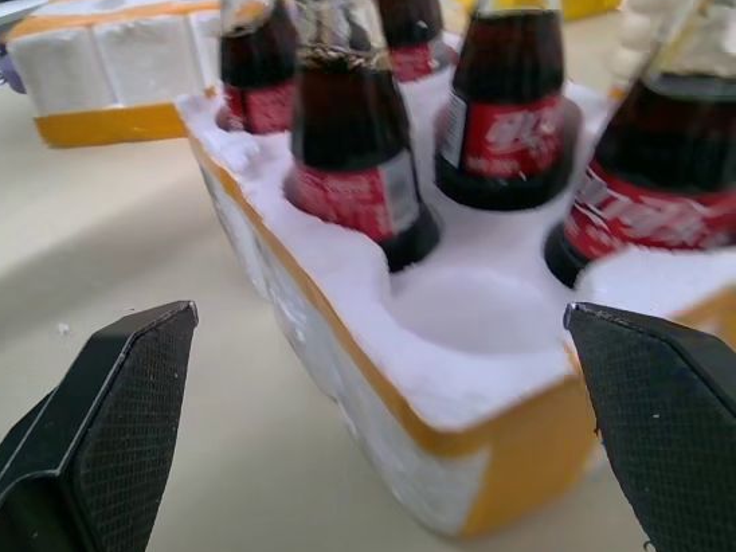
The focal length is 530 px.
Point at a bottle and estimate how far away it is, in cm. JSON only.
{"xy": [355, 173], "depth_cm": 19.7}
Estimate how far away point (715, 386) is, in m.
0.07
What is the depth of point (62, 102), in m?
0.46
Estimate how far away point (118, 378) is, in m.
0.07
